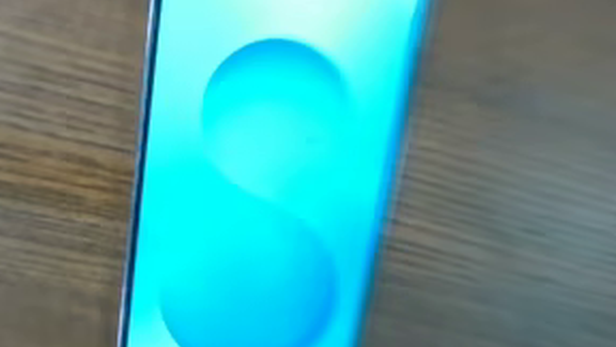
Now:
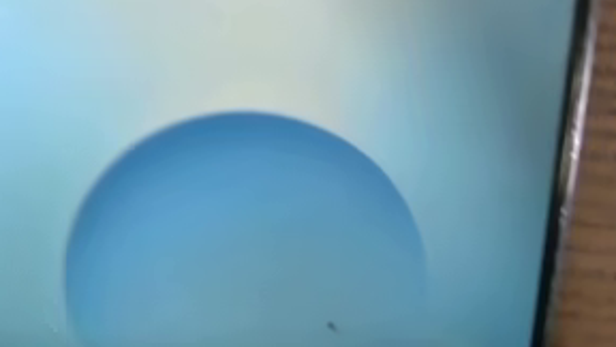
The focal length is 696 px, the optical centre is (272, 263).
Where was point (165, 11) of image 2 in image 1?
[229, 1]
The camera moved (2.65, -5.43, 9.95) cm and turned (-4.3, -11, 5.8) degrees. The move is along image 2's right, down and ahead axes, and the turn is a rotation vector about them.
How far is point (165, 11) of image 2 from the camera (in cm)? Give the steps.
Same point in image 1: (229, 1)
Lens distortion: small
Corrected for the turn = (229, 1) rotated by (4.3, 11, -5.8) degrees = (334, -62)
Parallax in x = 334 − 165 = 169 px
Pixels from centre = 334 − 272 = 62 px
Depth = (focal length × move right − pixels from centre × move ahead) ÷ parallax = (696 × 2.65 − 62 × 9.95) ÷ 169 = (1844.4 − 616.9) ÷ 169 = 1227.5 ÷ 169 = 7.3 cm
